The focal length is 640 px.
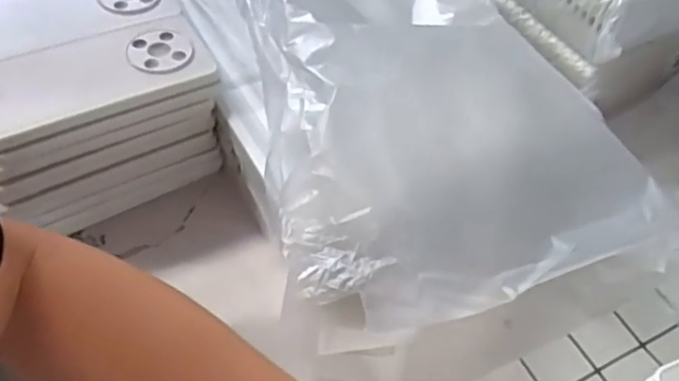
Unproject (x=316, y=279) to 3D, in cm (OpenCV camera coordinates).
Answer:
(-1.3, 5.2, 37.7)

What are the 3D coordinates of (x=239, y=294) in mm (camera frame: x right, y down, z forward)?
(-76, 80, 508)

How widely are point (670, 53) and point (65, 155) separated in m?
0.556

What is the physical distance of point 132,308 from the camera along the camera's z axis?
339mm

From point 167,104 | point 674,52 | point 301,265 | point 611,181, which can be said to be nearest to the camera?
point 301,265

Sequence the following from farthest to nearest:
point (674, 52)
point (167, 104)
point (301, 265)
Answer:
point (674, 52)
point (167, 104)
point (301, 265)

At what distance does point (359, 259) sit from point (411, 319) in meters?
0.050

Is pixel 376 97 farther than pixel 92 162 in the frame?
No

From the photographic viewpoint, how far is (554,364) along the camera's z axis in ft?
1.533

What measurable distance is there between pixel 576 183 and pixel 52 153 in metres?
0.375

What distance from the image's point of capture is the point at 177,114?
19.72 inches

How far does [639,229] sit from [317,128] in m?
0.217

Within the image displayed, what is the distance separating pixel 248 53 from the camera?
21.94 inches

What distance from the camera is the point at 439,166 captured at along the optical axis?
42.9 cm

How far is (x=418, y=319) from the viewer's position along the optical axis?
38.6 centimetres

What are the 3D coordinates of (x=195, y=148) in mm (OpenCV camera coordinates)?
(-116, -34, 539)

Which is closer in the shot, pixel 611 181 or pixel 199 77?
pixel 611 181

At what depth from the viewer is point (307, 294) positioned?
0.379 meters

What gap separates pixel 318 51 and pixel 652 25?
32.8 cm

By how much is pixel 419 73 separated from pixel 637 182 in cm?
17.6

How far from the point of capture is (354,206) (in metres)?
0.383

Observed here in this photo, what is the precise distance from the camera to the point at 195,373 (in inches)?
12.69
